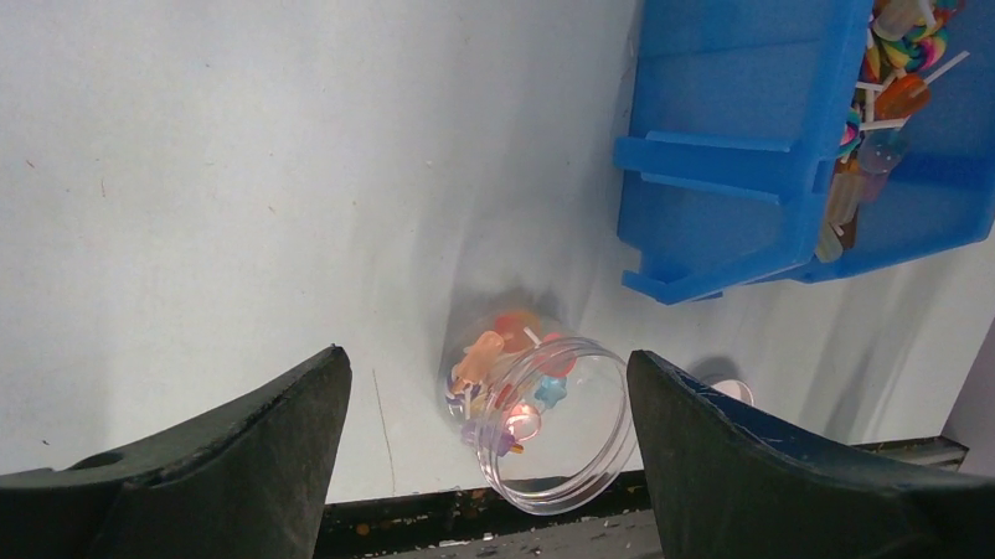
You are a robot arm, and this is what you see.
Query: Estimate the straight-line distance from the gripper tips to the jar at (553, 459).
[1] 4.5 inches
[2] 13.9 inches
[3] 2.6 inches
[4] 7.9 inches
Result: [4]
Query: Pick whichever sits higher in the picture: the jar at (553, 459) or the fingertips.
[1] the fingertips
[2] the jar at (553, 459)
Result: [1]
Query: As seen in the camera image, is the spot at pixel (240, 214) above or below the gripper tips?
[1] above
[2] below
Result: [1]
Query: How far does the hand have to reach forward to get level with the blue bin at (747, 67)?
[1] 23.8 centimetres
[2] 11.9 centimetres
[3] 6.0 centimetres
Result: [2]
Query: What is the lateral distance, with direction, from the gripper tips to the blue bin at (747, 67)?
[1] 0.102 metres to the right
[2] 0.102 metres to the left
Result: [1]
